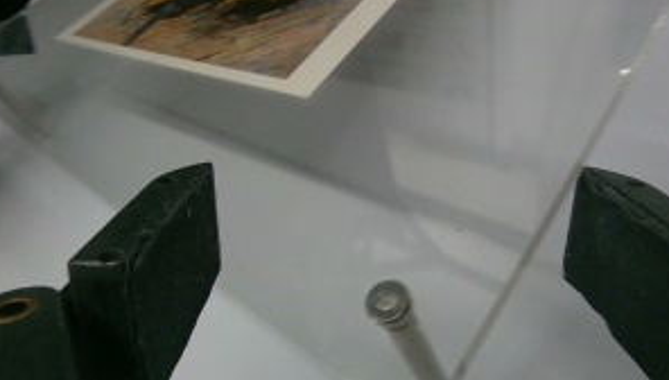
Query: Let me know the depth of the surface at (23, 148). Report lengths in inches.
Result: 13.1
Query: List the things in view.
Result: In view are two dark gripper jaws, a clear sheet, a post with a round metal top, and part of a white-bordered picture.
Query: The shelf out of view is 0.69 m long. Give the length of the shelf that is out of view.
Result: The shelf is 0.69 m long.
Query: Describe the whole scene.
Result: Two dark gripper jaws reach in from the left and right sides over a pale surface with a clear, see-through sheet. A post with a round, shiny metal top stands near the bottom, and part of a picture with a white border shows at the top. Soft shadows fall across the surface.
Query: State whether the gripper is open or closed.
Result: The gripper is open.
Query: Please tell me the depth of the surface at (611, 111) as seen from the camera. Report lengths in inches.
Result: 5.6
Query: Between the surface at (378, 222) and the surface at (123, 222), which is at greater depth?
Result: surface at (378, 222)
